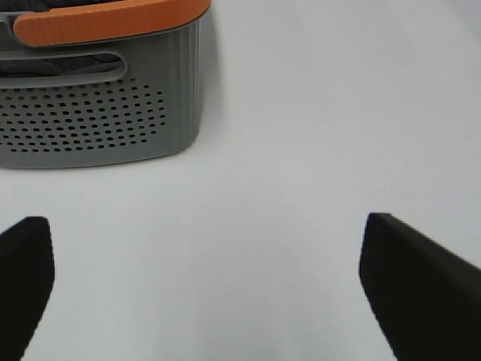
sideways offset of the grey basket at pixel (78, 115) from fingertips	11 centimetres to the left
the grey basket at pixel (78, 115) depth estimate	38 centimetres
